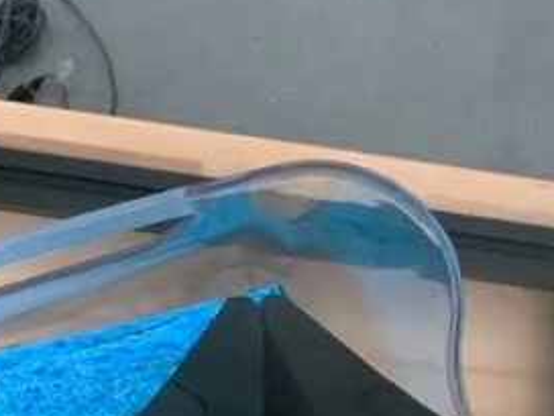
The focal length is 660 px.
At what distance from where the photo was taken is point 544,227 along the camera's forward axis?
0.24m

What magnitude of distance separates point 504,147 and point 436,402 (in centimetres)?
98.5

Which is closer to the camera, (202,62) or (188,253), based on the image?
(188,253)

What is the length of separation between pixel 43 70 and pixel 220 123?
31.1 centimetres

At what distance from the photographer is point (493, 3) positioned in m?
1.20

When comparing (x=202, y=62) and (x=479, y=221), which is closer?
(x=479, y=221)

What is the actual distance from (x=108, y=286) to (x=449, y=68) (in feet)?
3.40

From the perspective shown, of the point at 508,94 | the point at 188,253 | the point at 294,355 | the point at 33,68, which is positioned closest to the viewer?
the point at 294,355

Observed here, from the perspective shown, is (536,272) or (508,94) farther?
(508,94)

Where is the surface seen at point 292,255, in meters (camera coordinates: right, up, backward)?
(0.004, -0.017, -0.236)

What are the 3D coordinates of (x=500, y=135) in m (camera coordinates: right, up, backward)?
(0.366, 0.120, -1.157)

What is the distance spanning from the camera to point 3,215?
0.758 ft

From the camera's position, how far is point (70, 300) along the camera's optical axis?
8.72 inches

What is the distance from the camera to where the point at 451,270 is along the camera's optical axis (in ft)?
0.75

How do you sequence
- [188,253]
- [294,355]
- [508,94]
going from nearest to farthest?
[294,355] → [188,253] → [508,94]

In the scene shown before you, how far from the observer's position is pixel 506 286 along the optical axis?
252mm

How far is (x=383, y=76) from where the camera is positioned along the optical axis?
3.757ft

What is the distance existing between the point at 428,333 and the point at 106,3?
100.8cm

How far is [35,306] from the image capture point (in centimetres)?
22.0

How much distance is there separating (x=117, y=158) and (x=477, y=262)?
0.429 feet

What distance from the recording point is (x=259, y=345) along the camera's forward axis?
85 millimetres

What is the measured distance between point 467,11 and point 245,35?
15.25 inches

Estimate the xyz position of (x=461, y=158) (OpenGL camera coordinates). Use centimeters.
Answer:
(30.0, 8.2, -114.1)
